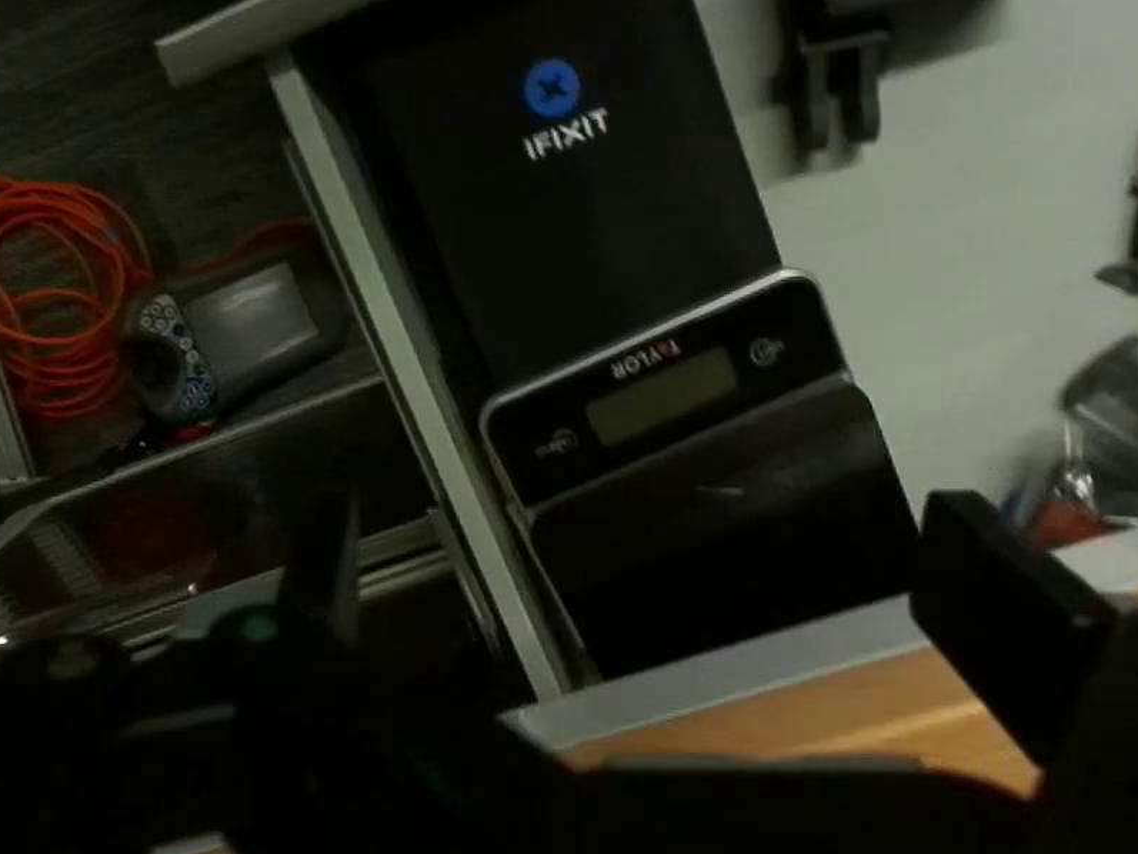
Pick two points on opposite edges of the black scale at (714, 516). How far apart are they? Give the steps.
Actual size ≈ 15.1 cm
Opposite edges: (536, 562), (874, 416)
Size in pixels = sqrt((874 - 536)^2 + (562 - 416)^2) = 368 px
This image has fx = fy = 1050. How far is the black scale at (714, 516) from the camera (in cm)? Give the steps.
Distance = focal length * actual size / size in pixels = 1050 * 15.1 / 368 = 43.1 cm
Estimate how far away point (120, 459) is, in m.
1.318
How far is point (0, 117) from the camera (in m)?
1.277
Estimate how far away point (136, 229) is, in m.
1.299
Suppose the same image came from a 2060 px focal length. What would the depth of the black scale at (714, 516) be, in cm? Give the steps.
Distance = focal length * actual size / size in pixels = 2060 * 15.1 / 368 = 84.5 cm
